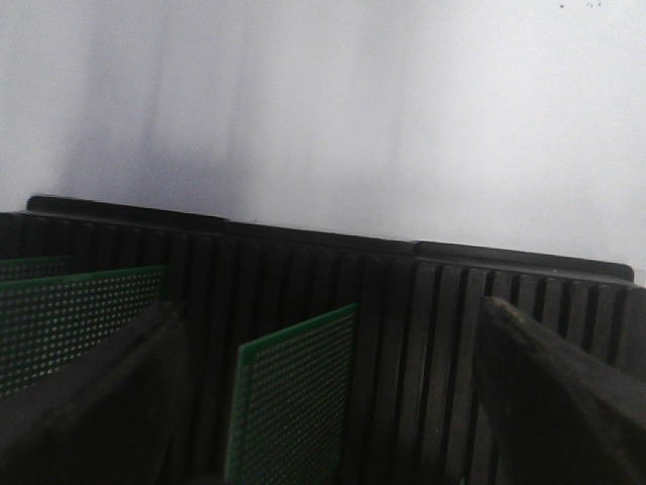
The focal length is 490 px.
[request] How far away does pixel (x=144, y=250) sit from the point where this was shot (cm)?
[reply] The depth is 19.4 cm.
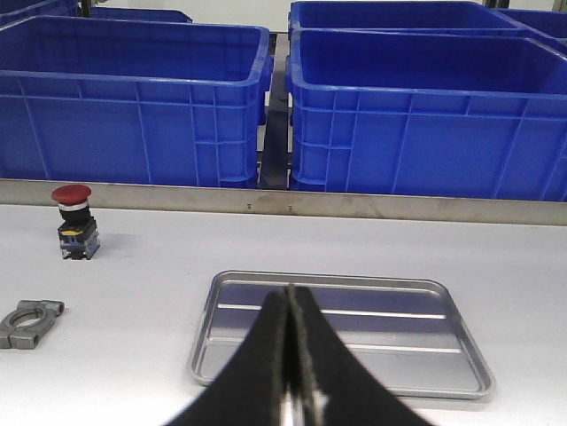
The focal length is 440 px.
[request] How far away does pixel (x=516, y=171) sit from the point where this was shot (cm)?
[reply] The depth is 57.3 cm.
